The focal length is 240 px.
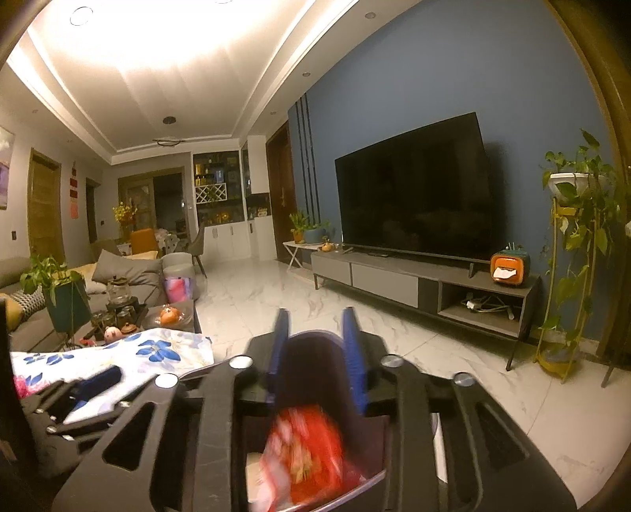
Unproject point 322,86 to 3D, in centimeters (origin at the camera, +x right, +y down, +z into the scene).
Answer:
(8.6, -204.3, 238.2)

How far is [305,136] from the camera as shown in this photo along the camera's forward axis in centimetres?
294.6

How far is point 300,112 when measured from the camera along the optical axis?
115.77 inches

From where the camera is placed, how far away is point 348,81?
1970 mm

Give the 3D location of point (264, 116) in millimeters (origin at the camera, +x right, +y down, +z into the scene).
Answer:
(-817, -2286, 3402)

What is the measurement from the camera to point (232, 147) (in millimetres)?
4644

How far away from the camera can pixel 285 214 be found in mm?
4081

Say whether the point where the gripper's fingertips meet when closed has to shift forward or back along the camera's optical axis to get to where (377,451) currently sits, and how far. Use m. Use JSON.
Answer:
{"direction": "forward", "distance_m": 0.115}

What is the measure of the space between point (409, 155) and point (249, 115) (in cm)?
327.6

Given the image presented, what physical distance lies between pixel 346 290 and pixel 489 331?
154.2cm

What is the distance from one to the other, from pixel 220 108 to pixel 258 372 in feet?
13.74

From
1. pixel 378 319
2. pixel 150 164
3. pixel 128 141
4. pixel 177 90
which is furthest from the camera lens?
pixel 150 164

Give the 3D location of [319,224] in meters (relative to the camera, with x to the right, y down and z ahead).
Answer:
(0.059, -0.412, 2.956)

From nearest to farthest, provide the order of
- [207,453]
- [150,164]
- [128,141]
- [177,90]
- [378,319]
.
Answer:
[207,453] < [378,319] < [177,90] < [128,141] < [150,164]

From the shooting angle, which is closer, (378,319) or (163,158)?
(378,319)

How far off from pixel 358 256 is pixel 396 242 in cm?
37.6

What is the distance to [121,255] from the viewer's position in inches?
95.07

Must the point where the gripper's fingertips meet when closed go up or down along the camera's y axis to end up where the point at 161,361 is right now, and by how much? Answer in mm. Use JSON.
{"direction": "down", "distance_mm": 146}

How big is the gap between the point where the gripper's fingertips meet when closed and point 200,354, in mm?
420

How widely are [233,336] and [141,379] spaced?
1.44 meters

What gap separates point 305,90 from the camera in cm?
268.7

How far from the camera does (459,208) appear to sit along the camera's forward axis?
1208 millimetres

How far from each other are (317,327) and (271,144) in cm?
369.2

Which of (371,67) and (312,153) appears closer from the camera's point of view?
(371,67)

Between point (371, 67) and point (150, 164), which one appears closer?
point (371, 67)

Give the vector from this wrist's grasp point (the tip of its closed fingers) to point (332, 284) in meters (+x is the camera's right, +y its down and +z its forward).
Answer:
(0.185, 0.249, 2.465)

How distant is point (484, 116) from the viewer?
100.8 centimetres
